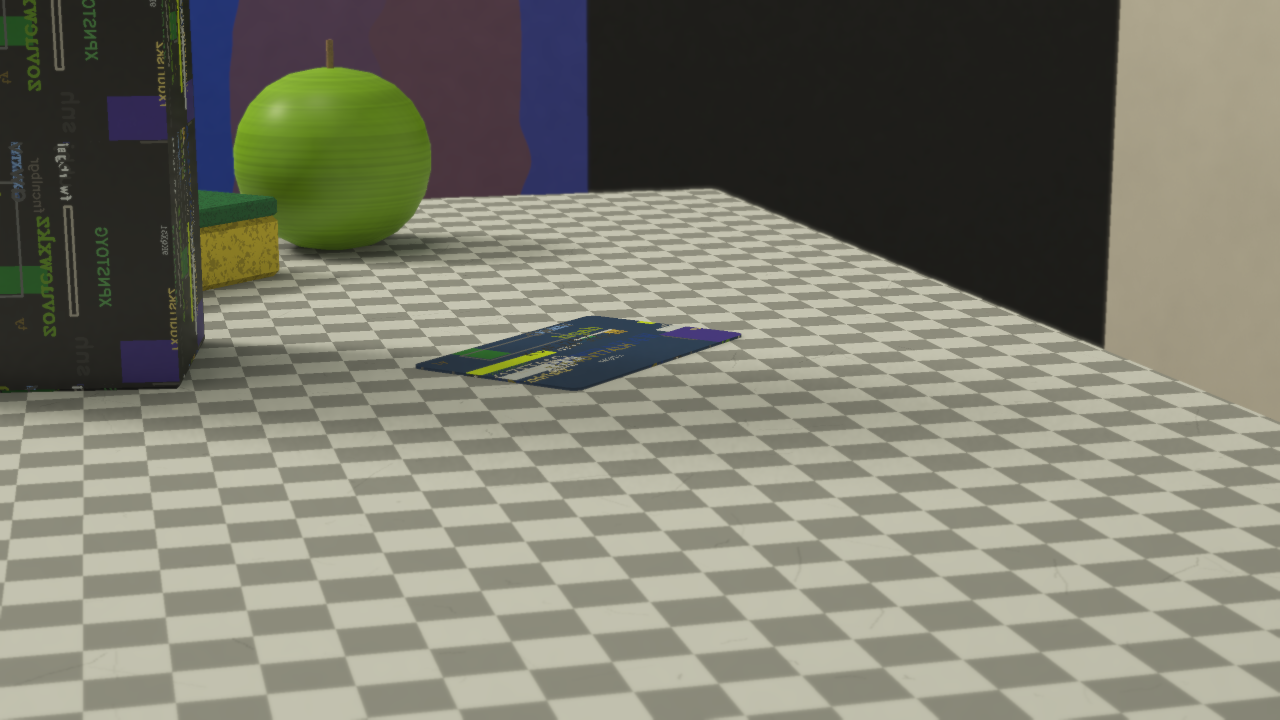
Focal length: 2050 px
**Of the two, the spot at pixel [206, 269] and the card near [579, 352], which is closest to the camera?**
card near [579, 352]

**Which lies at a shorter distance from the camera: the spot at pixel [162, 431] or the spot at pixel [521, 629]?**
spot at pixel [521, 629]

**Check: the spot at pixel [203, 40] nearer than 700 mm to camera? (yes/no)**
No

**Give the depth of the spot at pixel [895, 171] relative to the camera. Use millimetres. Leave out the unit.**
4046

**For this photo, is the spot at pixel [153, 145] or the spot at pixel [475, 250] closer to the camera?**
spot at pixel [153, 145]

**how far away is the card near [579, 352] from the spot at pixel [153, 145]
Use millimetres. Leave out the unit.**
128

